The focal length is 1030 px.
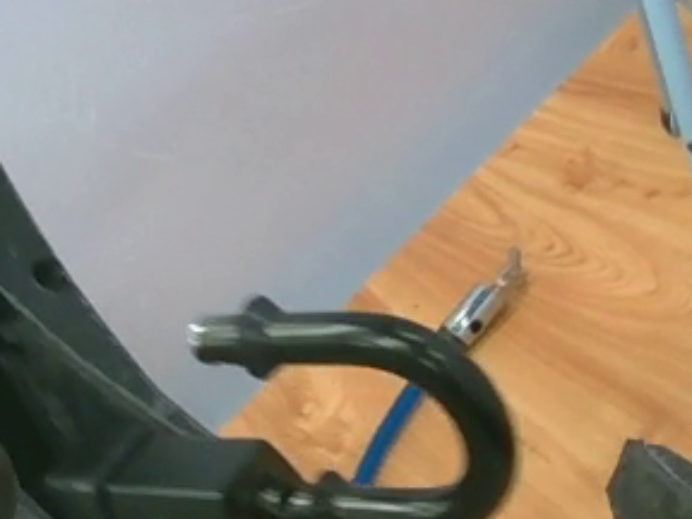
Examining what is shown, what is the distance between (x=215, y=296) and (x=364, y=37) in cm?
23.9

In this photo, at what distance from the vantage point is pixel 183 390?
858mm

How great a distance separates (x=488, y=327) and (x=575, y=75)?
260mm

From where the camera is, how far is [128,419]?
21.5cm

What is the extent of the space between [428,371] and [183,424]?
75mm

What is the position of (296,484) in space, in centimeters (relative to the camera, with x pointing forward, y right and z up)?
(18.0, -0.9, -4.0)

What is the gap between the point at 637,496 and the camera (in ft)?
0.429

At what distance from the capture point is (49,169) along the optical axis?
29.99 inches

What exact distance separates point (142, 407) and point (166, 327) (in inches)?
24.85

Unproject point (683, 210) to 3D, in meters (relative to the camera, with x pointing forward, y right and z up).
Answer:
(0.676, 0.220, 0.031)

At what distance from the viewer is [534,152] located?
32.30 inches

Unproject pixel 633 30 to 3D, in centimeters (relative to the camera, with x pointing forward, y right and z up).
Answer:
(84.8, 23.2, 18.3)

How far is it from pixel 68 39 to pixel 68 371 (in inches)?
22.25

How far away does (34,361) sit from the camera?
231 millimetres

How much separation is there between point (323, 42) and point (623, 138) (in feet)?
0.791

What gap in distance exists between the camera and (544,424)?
625mm

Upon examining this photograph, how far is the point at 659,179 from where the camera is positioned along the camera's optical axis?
2.331 ft

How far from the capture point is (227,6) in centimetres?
78.1
